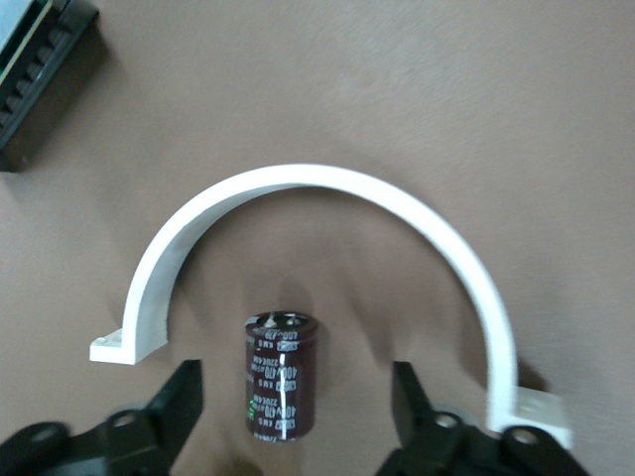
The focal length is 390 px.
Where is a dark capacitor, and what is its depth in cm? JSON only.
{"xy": [282, 375], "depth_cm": 14.7}
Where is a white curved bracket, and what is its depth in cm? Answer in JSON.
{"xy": [328, 177], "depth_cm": 14.0}
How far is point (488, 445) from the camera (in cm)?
10.5
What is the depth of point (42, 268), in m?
0.206
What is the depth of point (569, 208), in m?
0.140
